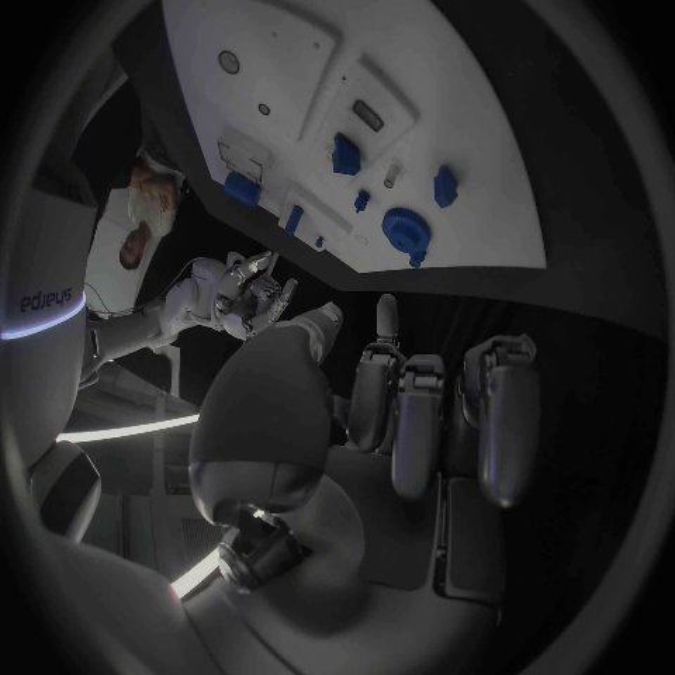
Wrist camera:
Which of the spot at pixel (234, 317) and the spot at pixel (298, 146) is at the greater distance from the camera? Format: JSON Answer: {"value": "spot at pixel (234, 317)"}
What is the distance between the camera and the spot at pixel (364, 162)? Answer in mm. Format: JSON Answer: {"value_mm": 145}
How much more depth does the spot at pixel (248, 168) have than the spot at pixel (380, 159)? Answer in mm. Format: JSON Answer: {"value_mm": 57}
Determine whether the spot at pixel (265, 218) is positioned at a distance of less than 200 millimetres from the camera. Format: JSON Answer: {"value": false}
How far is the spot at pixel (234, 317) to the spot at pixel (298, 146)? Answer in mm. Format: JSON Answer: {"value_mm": 246}
